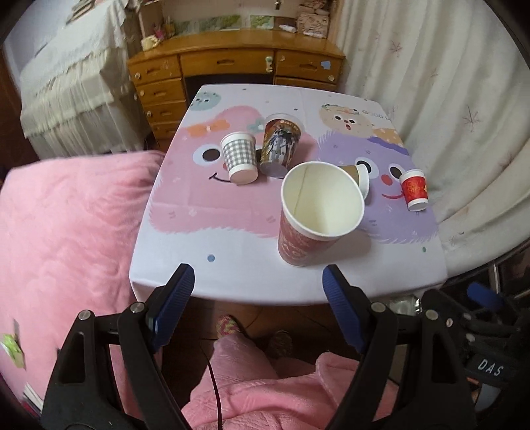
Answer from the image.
If a robot told to pick up whichever of the small red cup at (x=414, y=189) or the grey checked cup at (x=238, y=158) is on the left grabbed the wrong one, which did it grab?
Answer:
the small red cup
Which side edge, left or right, would the small red cup at (x=414, y=189) leave the frame through if it took the shortest horizontal path out?
Answer:
right
